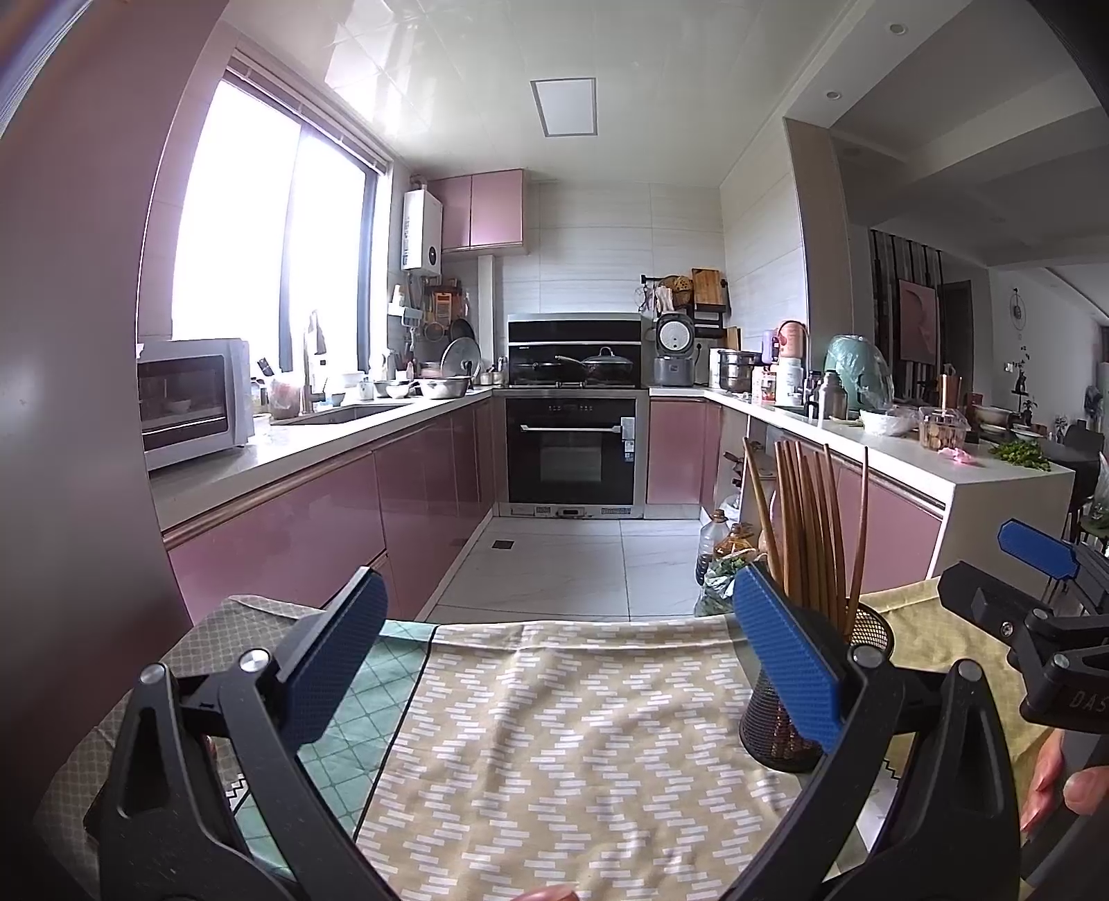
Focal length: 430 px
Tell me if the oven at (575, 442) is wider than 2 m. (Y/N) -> N
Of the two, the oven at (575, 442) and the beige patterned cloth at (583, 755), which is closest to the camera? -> the beige patterned cloth
